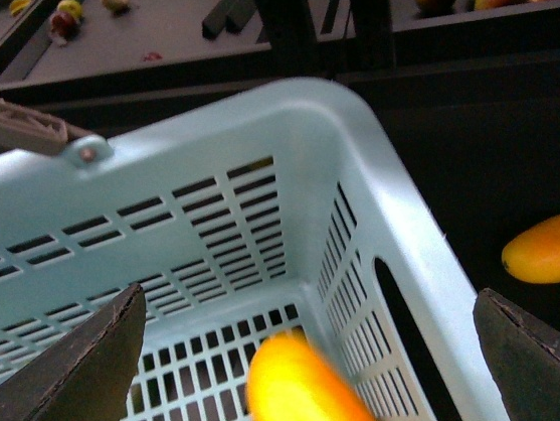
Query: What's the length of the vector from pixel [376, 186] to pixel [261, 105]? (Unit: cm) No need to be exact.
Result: Roughly 7 cm in a straight line.
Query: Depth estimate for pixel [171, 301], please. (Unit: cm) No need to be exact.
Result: 31 cm.
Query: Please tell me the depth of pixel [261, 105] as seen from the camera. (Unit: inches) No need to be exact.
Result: About 7 in from the camera.
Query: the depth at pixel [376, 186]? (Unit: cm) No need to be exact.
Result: 17 cm from the camera.
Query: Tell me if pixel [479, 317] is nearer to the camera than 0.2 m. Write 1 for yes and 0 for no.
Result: 1
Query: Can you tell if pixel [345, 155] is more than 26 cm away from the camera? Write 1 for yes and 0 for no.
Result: 0
